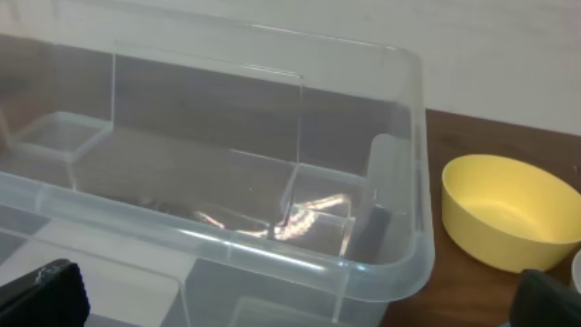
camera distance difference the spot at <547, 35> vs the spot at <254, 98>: 9.1 centimetres
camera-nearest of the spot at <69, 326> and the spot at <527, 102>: the spot at <69, 326>
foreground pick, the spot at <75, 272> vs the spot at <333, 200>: the spot at <75, 272>
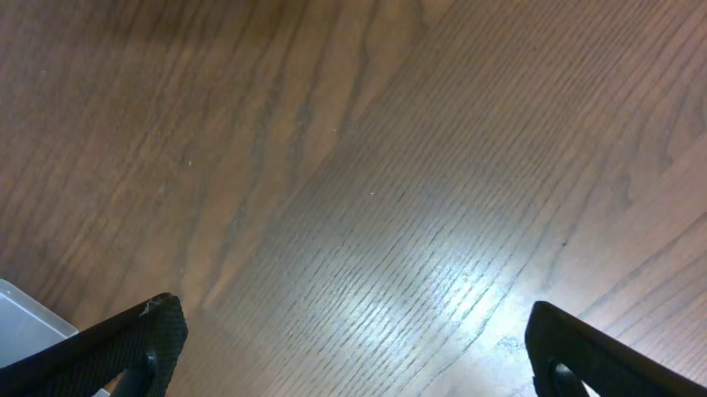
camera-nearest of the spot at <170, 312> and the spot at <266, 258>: the spot at <170, 312>
